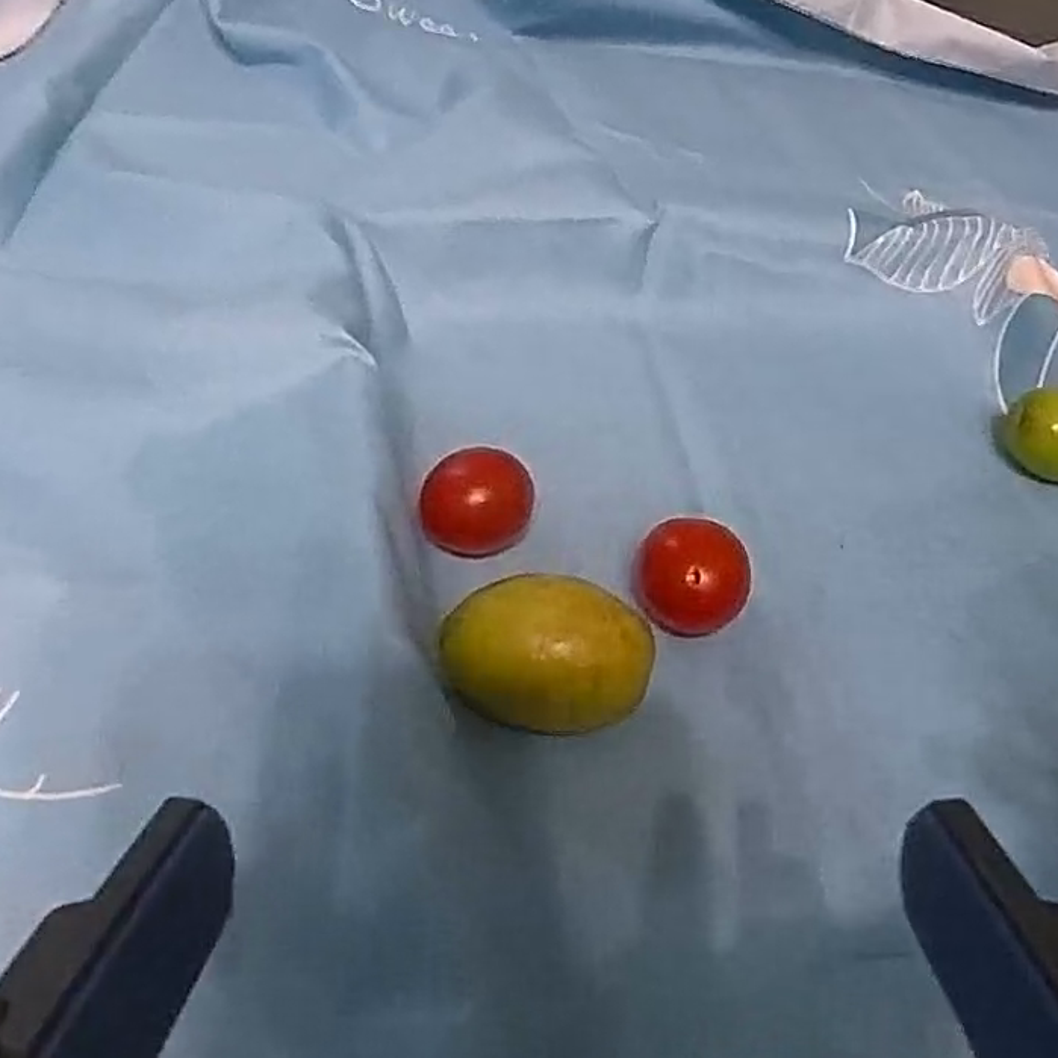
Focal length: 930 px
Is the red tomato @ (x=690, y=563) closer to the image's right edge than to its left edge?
Yes.
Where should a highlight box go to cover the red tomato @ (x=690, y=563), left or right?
Right.
